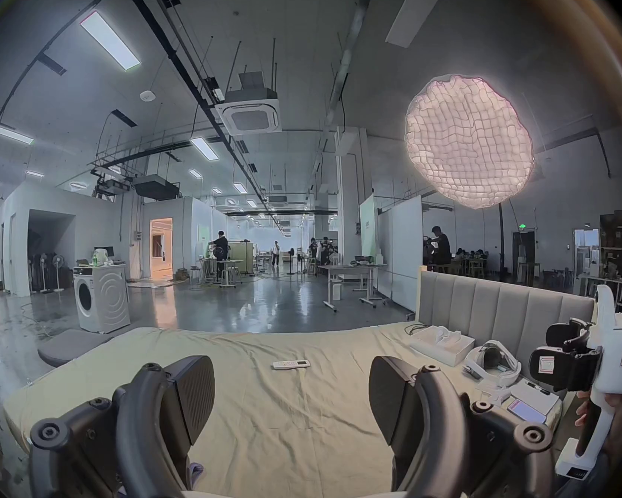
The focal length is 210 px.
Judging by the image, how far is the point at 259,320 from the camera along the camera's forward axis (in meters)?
2.969

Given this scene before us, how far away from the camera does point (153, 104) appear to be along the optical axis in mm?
3767

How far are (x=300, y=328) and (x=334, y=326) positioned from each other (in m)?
0.445

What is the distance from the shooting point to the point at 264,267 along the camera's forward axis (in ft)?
23.407

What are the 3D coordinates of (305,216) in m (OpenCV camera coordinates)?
(-0.209, -1.198, 7.660)

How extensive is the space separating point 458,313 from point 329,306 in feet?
8.873

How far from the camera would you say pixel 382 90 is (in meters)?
4.286

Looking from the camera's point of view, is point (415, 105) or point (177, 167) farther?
point (177, 167)

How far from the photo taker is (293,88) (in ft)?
14.755

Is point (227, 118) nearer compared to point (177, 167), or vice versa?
point (227, 118)

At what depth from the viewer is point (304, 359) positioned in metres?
0.863

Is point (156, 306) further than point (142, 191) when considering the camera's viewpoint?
No

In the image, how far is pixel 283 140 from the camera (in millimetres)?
6958

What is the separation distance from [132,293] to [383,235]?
20.492ft

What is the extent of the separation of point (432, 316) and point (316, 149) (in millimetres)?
7497

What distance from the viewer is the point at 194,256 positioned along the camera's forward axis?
21.307ft

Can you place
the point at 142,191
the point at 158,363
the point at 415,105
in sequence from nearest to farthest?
the point at 158,363 → the point at 415,105 → the point at 142,191

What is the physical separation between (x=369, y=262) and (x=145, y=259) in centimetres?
738.1

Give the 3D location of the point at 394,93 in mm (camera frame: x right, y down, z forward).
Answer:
(2227, -4044, 4306)

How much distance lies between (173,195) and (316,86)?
5876 millimetres

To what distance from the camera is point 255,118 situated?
10.329ft

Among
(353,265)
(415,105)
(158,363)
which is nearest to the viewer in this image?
(158,363)

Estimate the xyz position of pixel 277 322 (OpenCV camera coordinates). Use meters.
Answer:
(-0.465, 1.042, 2.859)
